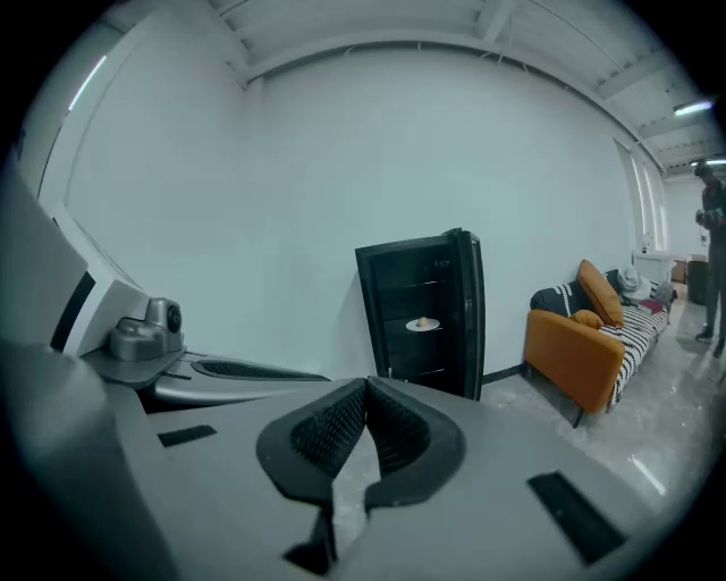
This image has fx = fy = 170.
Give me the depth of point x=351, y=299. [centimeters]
About 100.7cm
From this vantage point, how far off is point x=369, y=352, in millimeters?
About 1069mm
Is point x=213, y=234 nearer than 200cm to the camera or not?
Yes
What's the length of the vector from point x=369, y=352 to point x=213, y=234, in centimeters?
About 135.9cm
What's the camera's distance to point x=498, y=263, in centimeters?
About 90.9cm
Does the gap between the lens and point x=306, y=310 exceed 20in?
Yes
